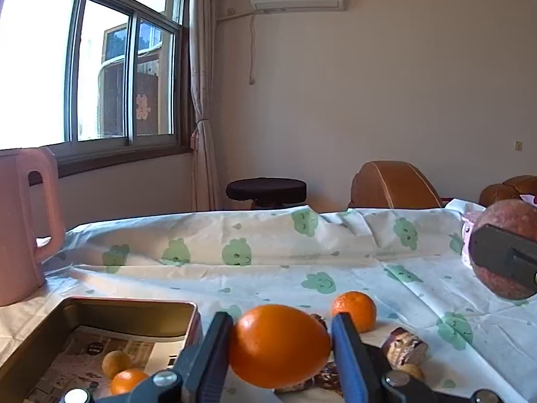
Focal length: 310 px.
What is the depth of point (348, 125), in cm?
236.9
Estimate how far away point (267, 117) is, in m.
2.451
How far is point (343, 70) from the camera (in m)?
2.219
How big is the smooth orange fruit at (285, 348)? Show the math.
Physical size ≈ 3.6 cm
Edge pixels: (230, 339), (329, 355)
Size in pixels = √((329 − 230)² + (355 − 339)²) = 100 px
